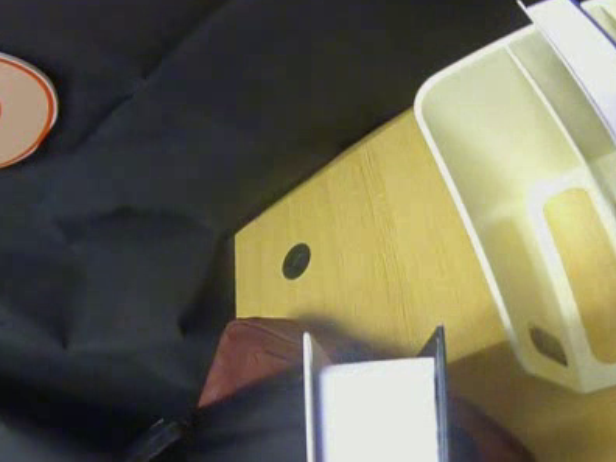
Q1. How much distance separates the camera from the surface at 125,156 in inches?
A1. 23.6 in

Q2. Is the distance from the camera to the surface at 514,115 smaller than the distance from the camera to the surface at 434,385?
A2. no

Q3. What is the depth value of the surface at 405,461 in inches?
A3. 3.9 in

